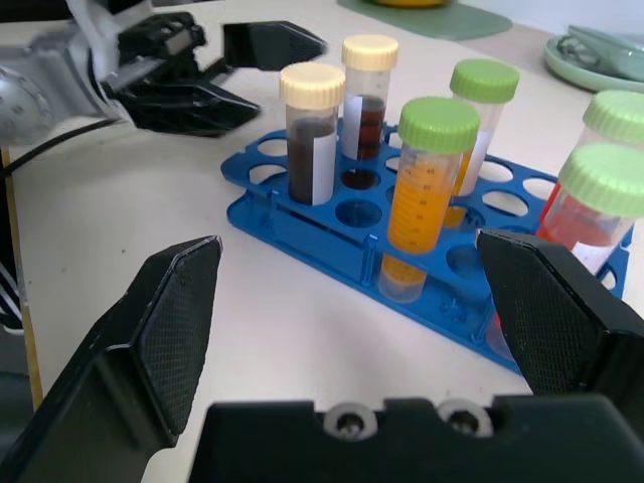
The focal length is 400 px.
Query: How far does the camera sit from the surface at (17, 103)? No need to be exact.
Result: Approximately 25 cm.
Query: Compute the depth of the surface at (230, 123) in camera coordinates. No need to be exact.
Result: Estimated at 21 cm.
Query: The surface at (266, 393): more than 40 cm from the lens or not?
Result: no
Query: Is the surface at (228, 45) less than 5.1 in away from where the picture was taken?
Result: no
